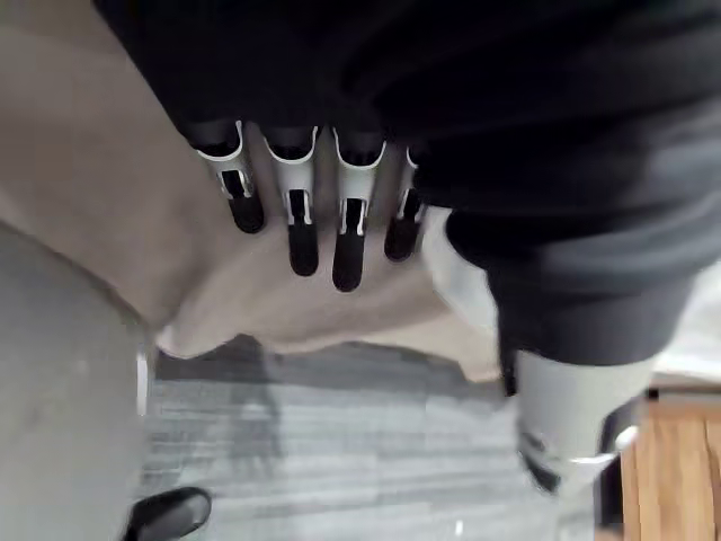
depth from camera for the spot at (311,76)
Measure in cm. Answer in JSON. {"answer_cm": 6.7}
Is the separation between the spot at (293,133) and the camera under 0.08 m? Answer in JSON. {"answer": false}
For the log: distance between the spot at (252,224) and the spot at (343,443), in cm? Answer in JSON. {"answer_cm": 65.9}
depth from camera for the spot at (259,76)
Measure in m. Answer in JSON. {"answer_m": 0.071}
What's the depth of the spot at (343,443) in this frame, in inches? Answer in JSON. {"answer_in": 27.3}
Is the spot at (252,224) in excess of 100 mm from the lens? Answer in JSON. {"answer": true}
